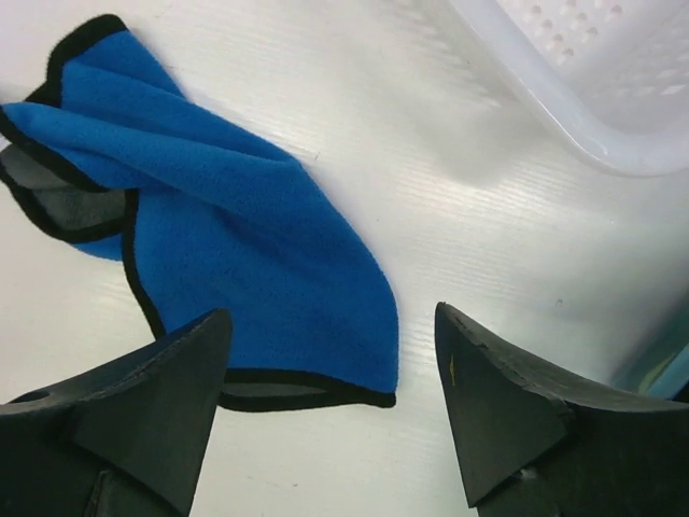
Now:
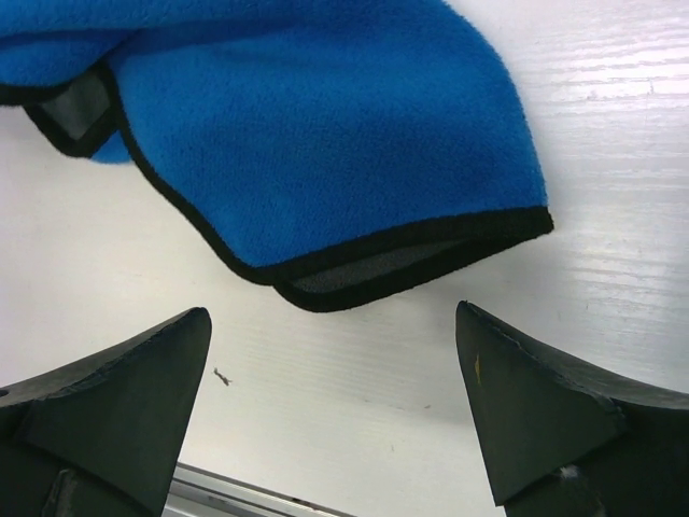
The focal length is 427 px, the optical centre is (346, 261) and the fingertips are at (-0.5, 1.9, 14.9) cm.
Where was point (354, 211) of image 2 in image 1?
[280, 353]
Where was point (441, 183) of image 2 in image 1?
[343, 361]
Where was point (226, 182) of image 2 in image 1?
[193, 305]
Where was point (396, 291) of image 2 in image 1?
[288, 408]
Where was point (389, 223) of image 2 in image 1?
[301, 368]
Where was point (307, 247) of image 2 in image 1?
[236, 364]
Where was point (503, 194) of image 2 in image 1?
[376, 382]
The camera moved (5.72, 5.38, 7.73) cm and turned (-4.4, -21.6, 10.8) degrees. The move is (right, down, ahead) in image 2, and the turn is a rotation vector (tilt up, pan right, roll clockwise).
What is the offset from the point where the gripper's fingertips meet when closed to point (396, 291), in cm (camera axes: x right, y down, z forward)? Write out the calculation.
Same point in image 1: (288, 408)
Lens distortion: small
Without the rotation = (288, 408) rotated by (4.4, 21.6, -10.8) degrees = (476, 369)
Shift in x = 476 − 396 = 80 px
Pixels from centre = 476 − 346 = 130 px
Depth = (focal length × move right − pixels from centre × move ahead) / shift = (427 × 5.72 − 130 × 7.73) / 80 = (2442.44 − 1004.9) / 80 = 1437.54 / 80 = 18.0 cm
Right of the camera = (x − centre x) × depth / focal length = (396 − 346) × 18.0 / 427 = 2.1 cm
Down from the camera = (y − centre y) × depth / focal length = (291 − 261) × 18.0 / 427 = 1.3 cm
Offset = (right, down, depth) − fingertips = (2.1, 1.3, 18.0) − (-0.5, 1.9, 14.9) = (2.6, -0.6, 3.1) cm
Would closing now pinch that exact spot? no
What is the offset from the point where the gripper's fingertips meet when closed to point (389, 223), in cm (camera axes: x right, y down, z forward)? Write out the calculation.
Same point in image 1: (301, 368)
Lens distortion: small
Without the rotation = (301, 368) rotated by (4.4, 21.6, -10.8) degrees = (482, 328)
Shift in y = 328 − 223 = 105 px
Pixels from centre = 328 − 261 = 67 px
Depth = (focal length × move down − pixels from centre × move ahead) / shift = (427 × 5.38 − 67 × 7.73) / 105 = (2297.26 − 517.91) / 105 = 1779.35 / 105 = 16.9 cm
Right of the camera = (x − centre x) × depth / focal length = (389 − 346) × 16.9 / 427 = 1.7 cm
Down from the camera = (y − centre y) × depth / focal length = (223 − 261) × 16.9 / 427 = -1.5 cm
Offset = (right, down, depth) − fingertips = (1.7, -1.5, 16.9) − (-0.5, 1.9, 14.9) = (2.2, -3.4, 2.0) cm
Would closing now pinch that exact spot? no
